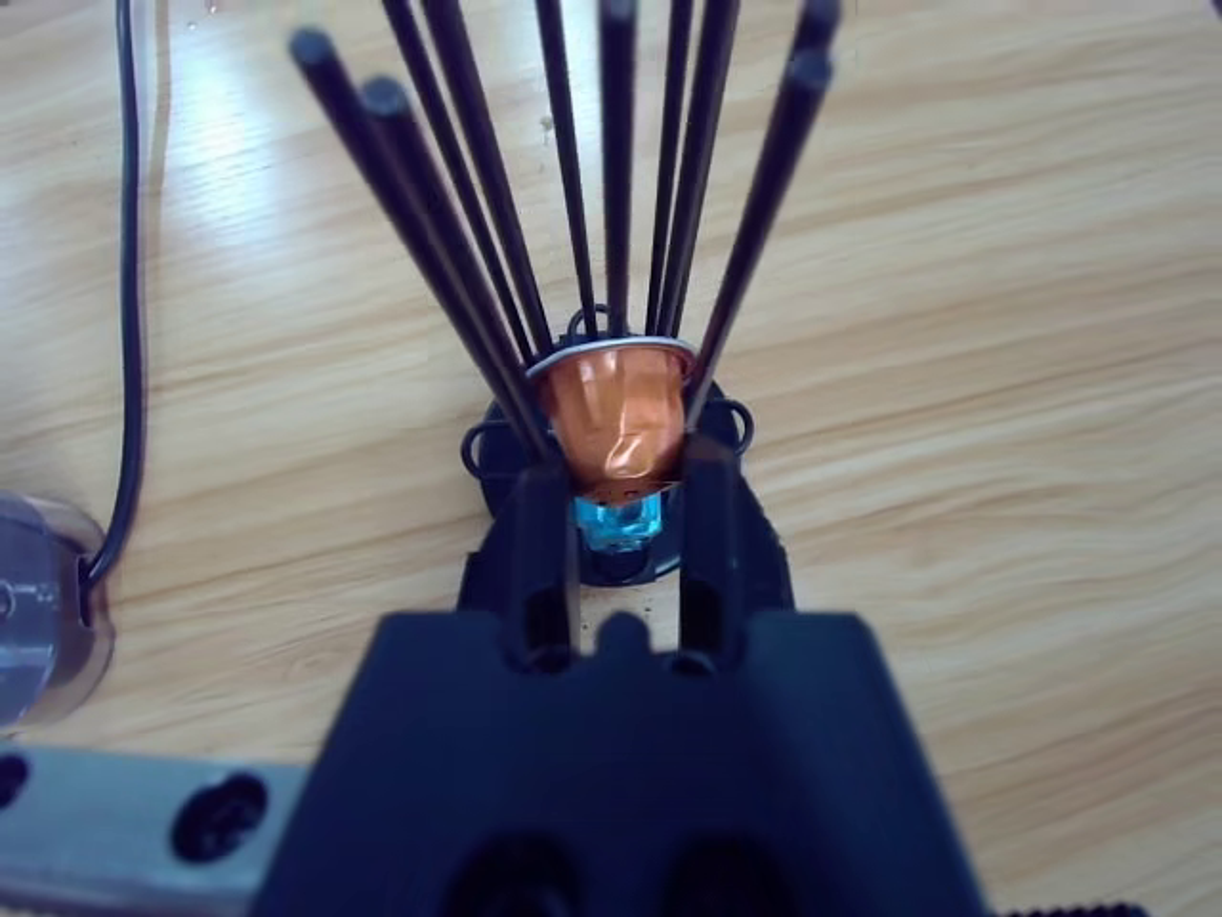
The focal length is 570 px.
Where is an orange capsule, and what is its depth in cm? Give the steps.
Location: (615, 411)
Endpoints: (598, 343), (663, 477)
Size in pixels = √((663 − 598)² + (477 − 343)²) = 149 px
True size ≈ 2.7 cm
Distance = focal length × true size / size in pixels = 570 × 2.7 / 149 = 10.3 cm
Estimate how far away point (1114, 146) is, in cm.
27.6
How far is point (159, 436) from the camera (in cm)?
24.7
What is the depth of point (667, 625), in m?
0.225
